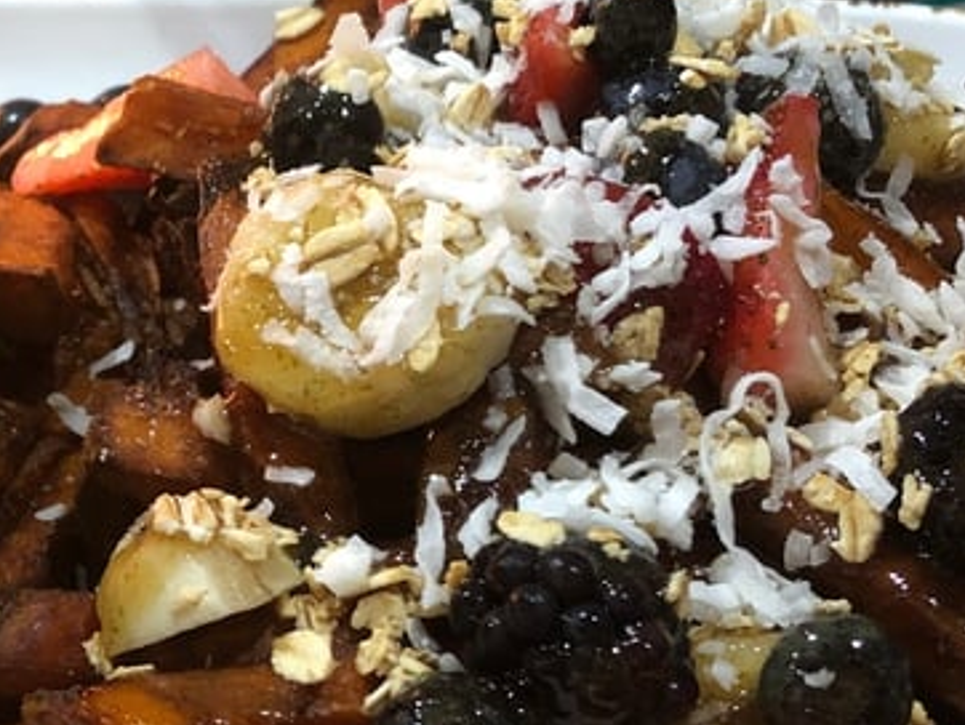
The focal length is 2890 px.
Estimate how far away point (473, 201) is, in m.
0.317
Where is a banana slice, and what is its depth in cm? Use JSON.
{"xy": [358, 305], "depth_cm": 31.6}
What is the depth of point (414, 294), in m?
0.310
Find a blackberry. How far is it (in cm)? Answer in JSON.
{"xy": [577, 643], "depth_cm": 29.5}
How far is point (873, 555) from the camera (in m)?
0.313
